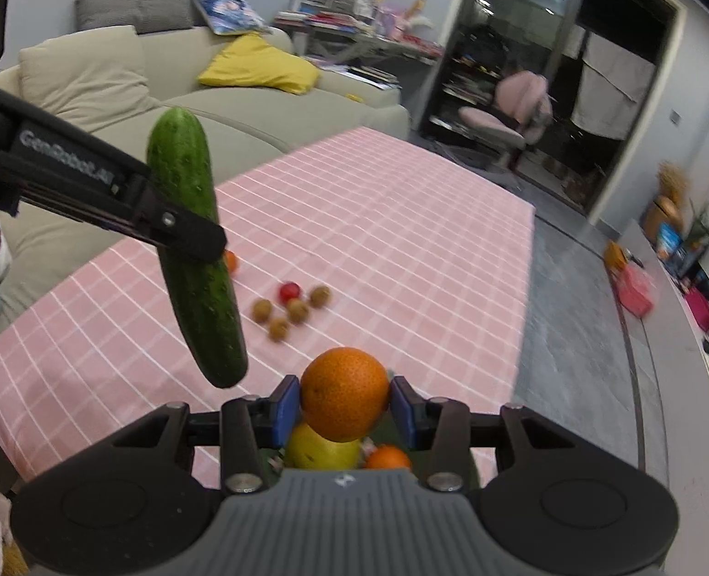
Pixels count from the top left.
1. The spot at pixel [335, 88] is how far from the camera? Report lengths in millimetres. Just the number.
1405
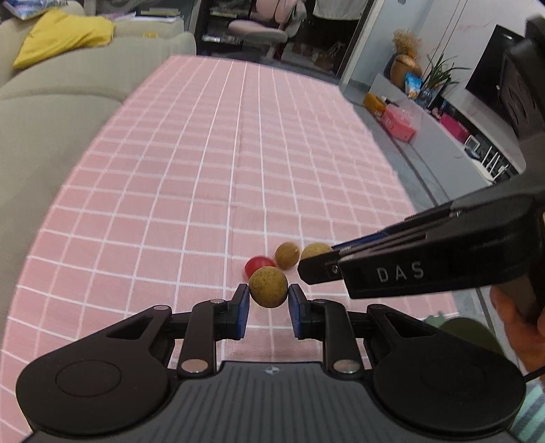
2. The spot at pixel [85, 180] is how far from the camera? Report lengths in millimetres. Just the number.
294
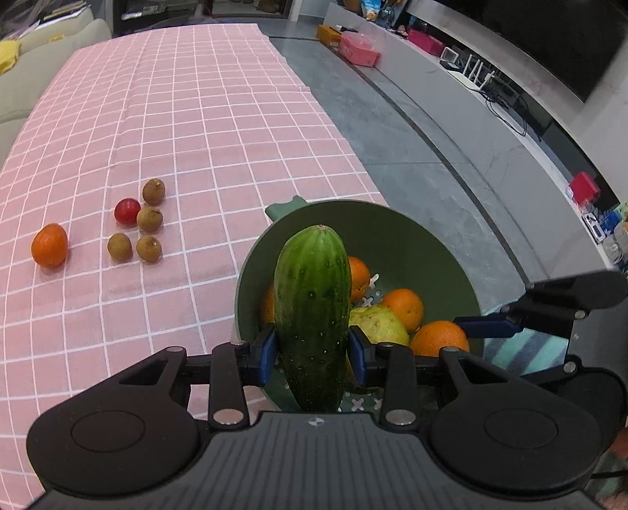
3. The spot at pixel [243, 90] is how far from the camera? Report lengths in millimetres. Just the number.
444
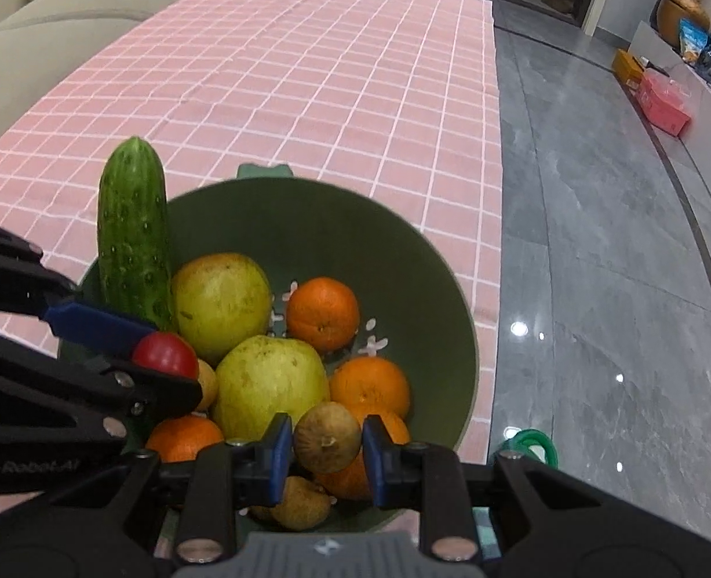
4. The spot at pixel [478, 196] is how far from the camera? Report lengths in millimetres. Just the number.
369
